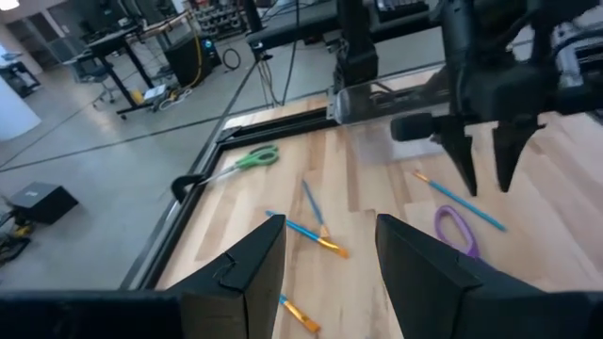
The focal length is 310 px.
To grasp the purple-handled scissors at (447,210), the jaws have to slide right.
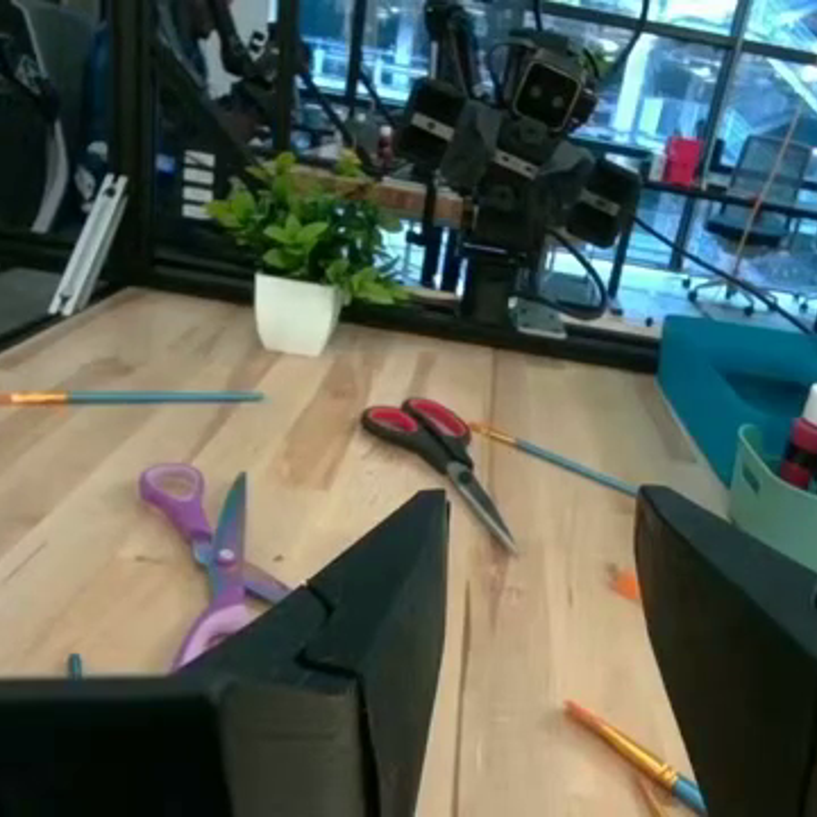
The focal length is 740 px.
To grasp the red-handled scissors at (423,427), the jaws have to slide left.
